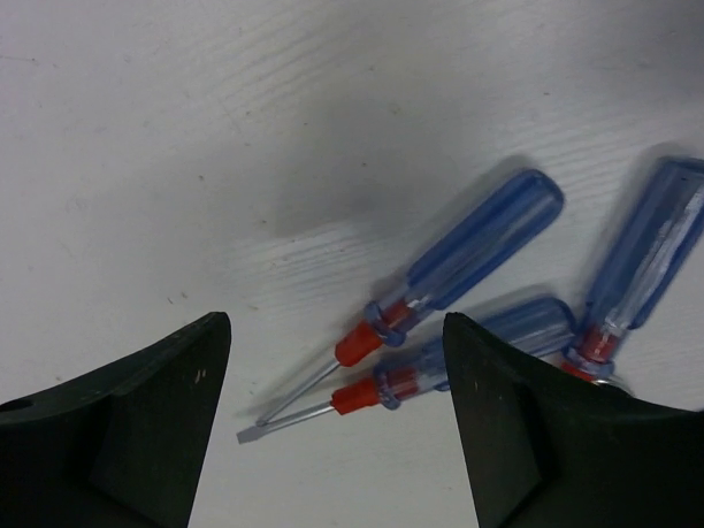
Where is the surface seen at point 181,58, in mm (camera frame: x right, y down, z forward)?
(-56, -67, 147)

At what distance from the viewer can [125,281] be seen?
0.193 m

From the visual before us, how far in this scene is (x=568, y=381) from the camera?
8.6cm

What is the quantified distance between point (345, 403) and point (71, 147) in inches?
5.78

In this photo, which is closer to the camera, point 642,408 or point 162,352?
point 642,408

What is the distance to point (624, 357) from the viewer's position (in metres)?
0.180

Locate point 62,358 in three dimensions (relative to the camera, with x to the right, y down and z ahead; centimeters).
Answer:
(-14.3, 4.7, 21.9)

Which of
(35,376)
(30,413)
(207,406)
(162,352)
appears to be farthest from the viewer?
(35,376)

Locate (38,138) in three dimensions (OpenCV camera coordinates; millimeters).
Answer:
(-117, -47, 166)

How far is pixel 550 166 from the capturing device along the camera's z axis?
0.489ft

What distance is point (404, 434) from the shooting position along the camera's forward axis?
0.215m

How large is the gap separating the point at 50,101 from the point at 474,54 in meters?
0.147

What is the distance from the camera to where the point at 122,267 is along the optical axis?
7.45 inches

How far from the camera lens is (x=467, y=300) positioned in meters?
0.177

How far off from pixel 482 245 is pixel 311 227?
0.063 m

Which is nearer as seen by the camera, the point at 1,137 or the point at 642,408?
the point at 642,408

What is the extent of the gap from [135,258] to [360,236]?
0.095 metres

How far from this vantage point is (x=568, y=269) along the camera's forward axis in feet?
0.542

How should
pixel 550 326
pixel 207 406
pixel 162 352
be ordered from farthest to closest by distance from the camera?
pixel 550 326
pixel 207 406
pixel 162 352

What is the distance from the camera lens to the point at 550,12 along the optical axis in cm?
12.9

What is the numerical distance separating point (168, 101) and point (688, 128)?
0.555 ft

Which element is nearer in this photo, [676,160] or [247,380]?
[676,160]

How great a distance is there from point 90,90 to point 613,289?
196 mm
